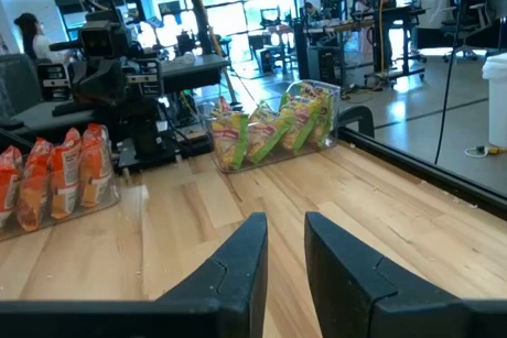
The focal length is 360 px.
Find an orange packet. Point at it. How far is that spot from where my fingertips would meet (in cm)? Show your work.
Where the fingertips would meet: at (289, 225), depth ≈ 10.9 cm
Orange packet: at (65, 152), depth ≈ 55.4 cm
Forward = object depth - fingertip depth = 55.4 - 10.9 = 44.5 cm
Right of the fingertips ≈ -30.6 cm
Down from the fingertips ≈ -3.8 cm
Straight-line distance = sqrt(forward^2 + right^2 + down^2) = sqrt(44.5^2 + (-30.6)^2 + (-3.8)^2) = 54.1 cm
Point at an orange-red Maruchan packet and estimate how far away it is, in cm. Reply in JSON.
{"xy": [35, 177], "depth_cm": 53.5}
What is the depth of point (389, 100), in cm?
423.0
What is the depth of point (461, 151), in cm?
264.9
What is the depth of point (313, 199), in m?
0.505
